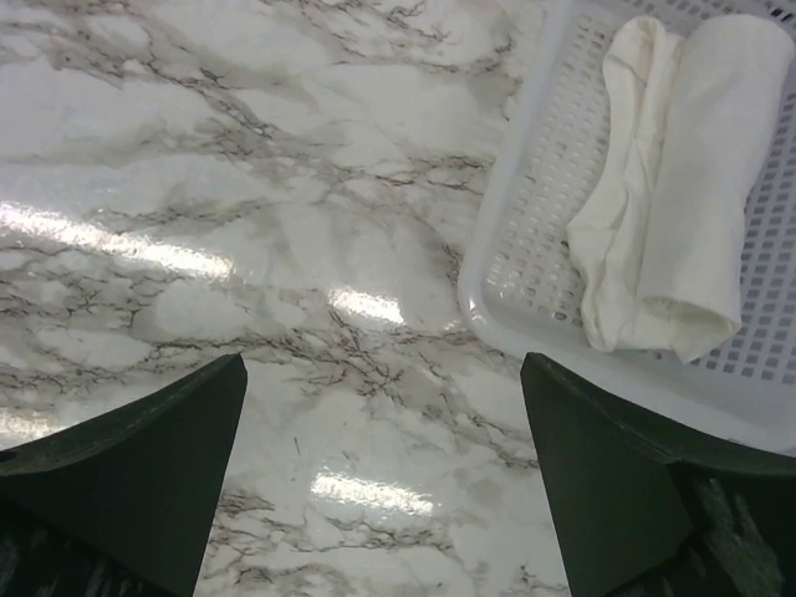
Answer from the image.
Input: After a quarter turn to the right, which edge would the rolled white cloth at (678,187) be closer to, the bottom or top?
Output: Bottom.
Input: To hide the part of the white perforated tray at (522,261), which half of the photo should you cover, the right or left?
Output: Right.
